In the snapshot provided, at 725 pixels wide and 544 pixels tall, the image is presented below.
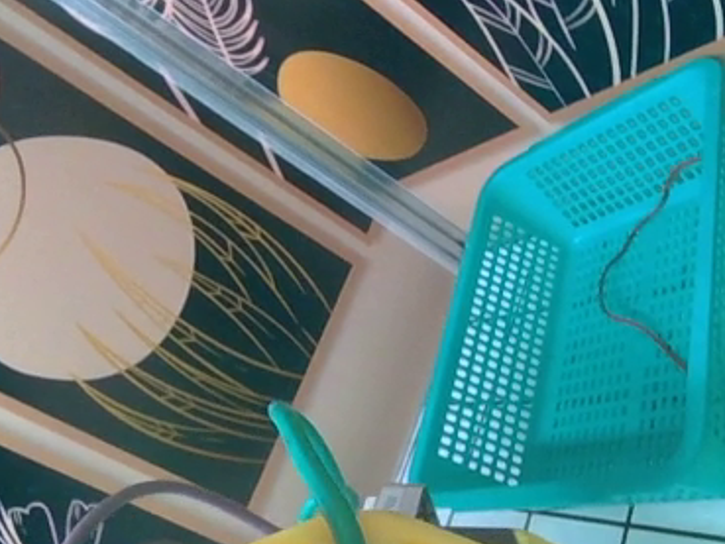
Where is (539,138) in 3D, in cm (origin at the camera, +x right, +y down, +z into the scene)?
(17.5, -13.2, 77.3)

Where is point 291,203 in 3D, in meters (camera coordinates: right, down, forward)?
(-0.084, -0.081, 0.913)

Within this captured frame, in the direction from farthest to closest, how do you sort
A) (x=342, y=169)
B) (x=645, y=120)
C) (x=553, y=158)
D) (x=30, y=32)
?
(x=342, y=169)
(x=30, y=32)
(x=553, y=158)
(x=645, y=120)

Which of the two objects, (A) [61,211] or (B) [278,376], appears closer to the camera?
(A) [61,211]

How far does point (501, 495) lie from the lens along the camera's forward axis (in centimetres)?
53.4

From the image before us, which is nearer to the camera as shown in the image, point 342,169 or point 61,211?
point 61,211

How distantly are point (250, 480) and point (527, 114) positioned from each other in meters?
0.47

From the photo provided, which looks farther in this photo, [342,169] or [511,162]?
[342,169]

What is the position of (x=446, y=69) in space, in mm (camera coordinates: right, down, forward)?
(79, -191, 734)

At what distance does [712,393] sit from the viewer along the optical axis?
1.465 feet

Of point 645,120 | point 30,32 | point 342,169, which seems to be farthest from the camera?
point 342,169

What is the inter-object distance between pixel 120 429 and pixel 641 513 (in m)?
0.49

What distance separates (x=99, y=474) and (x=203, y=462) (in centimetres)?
10.8

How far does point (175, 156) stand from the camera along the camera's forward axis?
0.84 metres

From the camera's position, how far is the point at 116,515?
75.7 cm

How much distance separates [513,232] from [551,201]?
0.163 ft

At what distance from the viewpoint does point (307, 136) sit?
0.91m

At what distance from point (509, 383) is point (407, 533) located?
628 millimetres

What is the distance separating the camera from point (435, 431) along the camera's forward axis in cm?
64.6

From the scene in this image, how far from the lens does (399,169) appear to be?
92.4 cm

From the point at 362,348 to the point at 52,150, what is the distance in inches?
16.22

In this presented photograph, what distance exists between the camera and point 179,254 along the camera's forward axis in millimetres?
832

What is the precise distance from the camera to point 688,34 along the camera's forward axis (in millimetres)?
593
